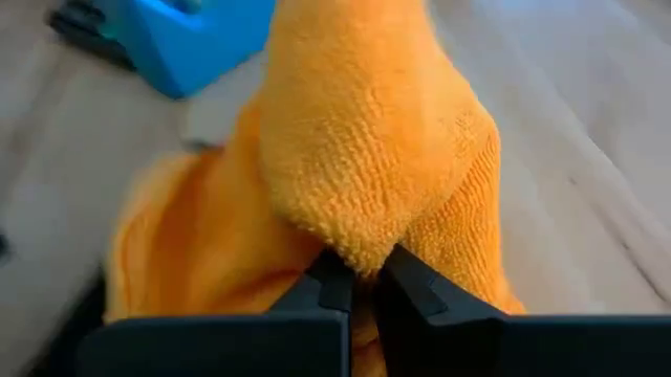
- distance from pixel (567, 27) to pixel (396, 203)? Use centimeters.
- Close to 23.5 centimeters.
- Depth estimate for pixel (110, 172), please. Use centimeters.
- I'd say 18.1 centimeters.
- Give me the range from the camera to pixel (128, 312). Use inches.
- Depth: 4.9 inches.
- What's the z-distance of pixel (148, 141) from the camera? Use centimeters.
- It's 19.3 centimeters away.
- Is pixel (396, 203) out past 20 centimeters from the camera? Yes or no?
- no
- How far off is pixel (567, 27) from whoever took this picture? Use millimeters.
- About 231 millimeters.
